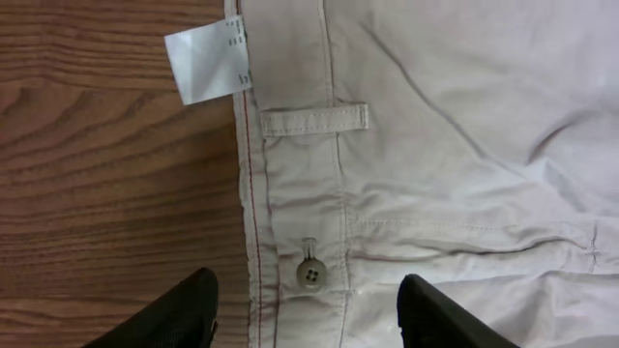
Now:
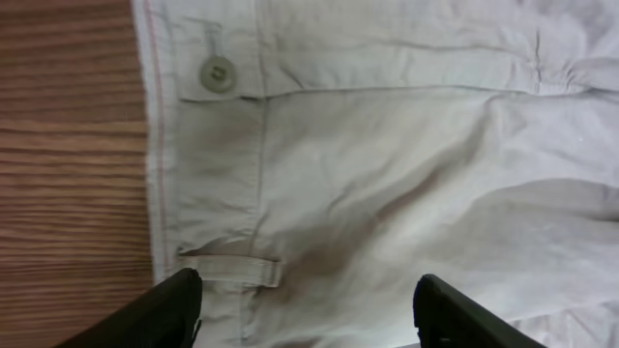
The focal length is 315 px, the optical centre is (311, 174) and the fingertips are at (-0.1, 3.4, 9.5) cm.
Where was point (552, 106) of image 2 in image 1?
[607, 285]
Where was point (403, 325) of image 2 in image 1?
out of view
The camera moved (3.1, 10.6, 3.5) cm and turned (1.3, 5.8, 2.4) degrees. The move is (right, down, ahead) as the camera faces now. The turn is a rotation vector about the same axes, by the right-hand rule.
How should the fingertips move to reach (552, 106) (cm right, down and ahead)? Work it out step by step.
Same point in image 1: (607, 285)
Lens distortion: small
Corrected for the turn = (607, 285) rotated by (-1.3, -5.8, -2.4) degrees = (558, 272)
Shift in y = 272 - 106 = 166 px
Pixels from centre = 272 - 174 = 98 px
Depth = (focal length · move down - pixels from centre · move ahead) / shift = (315 · 10.6 - 98 · 3.5) / 166 = (3339 - 343) / 166 = 2996 / 166 = 18.0 cm
Right of the camera ≈ 14.0 cm
Down from the camera ≈ -4.0 cm
From the fingertips = (right, down, depth) - fingertips = (14.0, -4.0, 18.0) - (-0.1, 3.4, 9.5) = (14.1, -7.4, 8.5) cm
Is that point where the fingertips would close? no
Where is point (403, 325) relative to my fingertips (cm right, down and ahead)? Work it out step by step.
Same point in image 1: out of view, so can't triangulate
Depth ≈ 15.1 cm
Right of the camera = (x - centre x) · depth / focal length = (403 - 311) · 15.1 / 315 = 4.4 cm
Down from the camera = (y - centre y) · depth / focal length = (325 - 174) · 15.1 / 315 = 7.2 cm
From the fingertips = (right, down, depth) - fingertips = (4.4, 7.2, 15.1) - (-0.1, 3.4, 9.5) = (4.5, 3.8, 5.6) cm
Is that point where the fingertips would close? no
